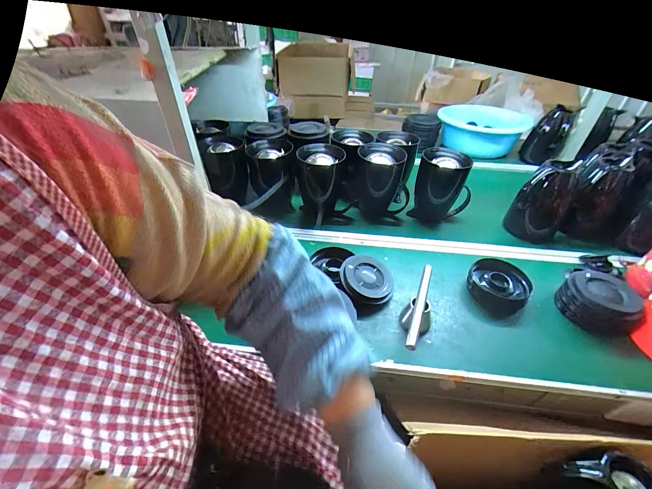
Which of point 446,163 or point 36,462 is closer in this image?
point 36,462

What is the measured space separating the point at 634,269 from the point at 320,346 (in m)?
0.864

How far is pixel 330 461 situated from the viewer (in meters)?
0.326

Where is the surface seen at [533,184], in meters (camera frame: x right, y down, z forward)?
(0.523, -0.151, 0.727)

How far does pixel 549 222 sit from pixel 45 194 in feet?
3.340

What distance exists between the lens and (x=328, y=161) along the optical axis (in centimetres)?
76.9

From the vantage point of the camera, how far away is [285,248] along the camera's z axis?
12.36 inches

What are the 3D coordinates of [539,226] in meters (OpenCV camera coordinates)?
(0.608, -0.051, 0.821)

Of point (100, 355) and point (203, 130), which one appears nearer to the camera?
point (100, 355)

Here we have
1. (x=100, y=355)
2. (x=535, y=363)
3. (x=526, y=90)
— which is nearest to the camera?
(x=100, y=355)

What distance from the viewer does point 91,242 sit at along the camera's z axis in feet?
0.580

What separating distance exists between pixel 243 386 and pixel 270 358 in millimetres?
129

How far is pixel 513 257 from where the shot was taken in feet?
2.458

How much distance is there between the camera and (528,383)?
0.500 meters

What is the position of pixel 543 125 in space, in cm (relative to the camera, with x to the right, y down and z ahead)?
(86.8, -47.5, 115.4)

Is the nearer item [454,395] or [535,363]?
[535,363]

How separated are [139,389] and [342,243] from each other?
616 mm

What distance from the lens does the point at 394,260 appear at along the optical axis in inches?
28.75

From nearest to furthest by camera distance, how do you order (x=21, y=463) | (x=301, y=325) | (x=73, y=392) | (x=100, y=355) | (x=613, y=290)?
1. (x=21, y=463)
2. (x=73, y=392)
3. (x=100, y=355)
4. (x=301, y=325)
5. (x=613, y=290)

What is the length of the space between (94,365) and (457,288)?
662mm

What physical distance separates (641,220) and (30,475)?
119.0 cm

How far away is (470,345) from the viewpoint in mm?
548

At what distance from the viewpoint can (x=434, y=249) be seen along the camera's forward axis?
2.520 feet
